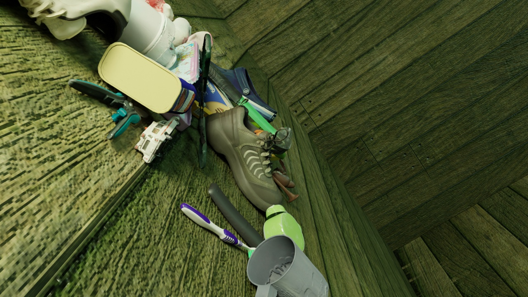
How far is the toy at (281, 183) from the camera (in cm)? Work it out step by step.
Edge pixels: (275, 168), (296, 199)
Real span across the view ≈ 9.9 cm
Span in the image = √((296 - 275)² + (199 - 168)²) = 37 px
Focal length ≈ 380 px
Distance = focal length · real span / span in the image = 380 · 9.9 / 37 = 101.7 cm
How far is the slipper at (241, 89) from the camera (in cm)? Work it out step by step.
Edge pixels: (211, 62), (271, 122)
Real span across the view ≈ 22.4 cm
Span in the image = √((271 - 211)² + (122 - 62)²) = 85 px
Distance = focal length · real span / span in the image = 380 · 22.4 / 85 = 100.1 cm
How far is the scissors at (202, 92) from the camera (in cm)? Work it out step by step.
Edge pixels: (206, 34), (200, 168)
Real span across the view ≈ 22.9 cm
Span in the image = √((206 - 200)² + (168 - 34)²) = 134 px
Distance = focal length · real span / span in the image = 380 · 22.9 / 134 = 64.9 cm
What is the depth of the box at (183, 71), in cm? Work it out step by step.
Edge pixels: (192, 41), (177, 130)
Real span across the view ≈ 16.7 cm
Span in the image = √((192 - 177)² + (130 - 41)²) = 90 px
Distance = focal length · real span / span in the image = 380 · 16.7 / 90 = 70.5 cm
